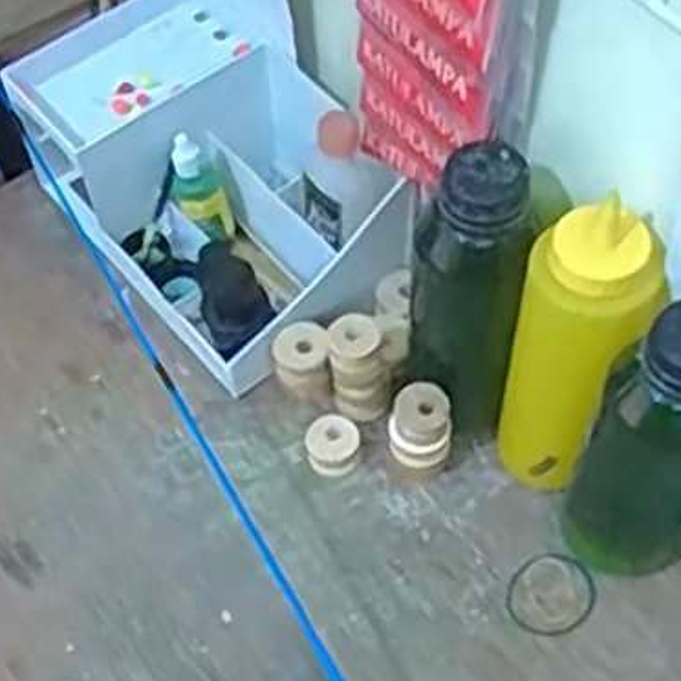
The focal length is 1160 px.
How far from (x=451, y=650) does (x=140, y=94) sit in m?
0.385

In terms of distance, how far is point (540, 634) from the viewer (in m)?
0.617

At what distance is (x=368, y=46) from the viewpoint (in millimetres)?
628

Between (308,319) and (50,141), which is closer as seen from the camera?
(308,319)

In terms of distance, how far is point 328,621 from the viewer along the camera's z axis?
62.0 centimetres

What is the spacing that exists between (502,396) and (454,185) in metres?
0.144

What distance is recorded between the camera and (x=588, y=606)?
0.623 meters

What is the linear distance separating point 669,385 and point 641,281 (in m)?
0.055

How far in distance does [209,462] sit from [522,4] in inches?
12.23

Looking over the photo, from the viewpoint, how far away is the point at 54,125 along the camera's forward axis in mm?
769

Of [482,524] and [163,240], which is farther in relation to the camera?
[163,240]

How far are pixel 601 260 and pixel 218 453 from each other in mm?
263

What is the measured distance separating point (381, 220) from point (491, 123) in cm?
12.7

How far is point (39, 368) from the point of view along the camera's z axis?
716 mm

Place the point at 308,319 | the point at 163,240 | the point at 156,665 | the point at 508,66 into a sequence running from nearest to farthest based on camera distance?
the point at 508,66, the point at 156,665, the point at 308,319, the point at 163,240

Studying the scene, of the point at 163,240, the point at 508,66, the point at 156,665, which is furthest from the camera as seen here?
the point at 163,240

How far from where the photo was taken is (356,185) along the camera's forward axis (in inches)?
25.93

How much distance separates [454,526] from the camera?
25.77 inches

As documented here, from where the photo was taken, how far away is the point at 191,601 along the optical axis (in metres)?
0.626

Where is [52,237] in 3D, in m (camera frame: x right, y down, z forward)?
(-0.195, -0.069, 0.788)

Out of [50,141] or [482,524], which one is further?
[50,141]

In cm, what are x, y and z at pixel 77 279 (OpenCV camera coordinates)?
(-17.3, -4.0, 76.2)

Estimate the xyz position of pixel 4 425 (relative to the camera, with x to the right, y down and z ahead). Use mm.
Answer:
(-205, 52, 695)
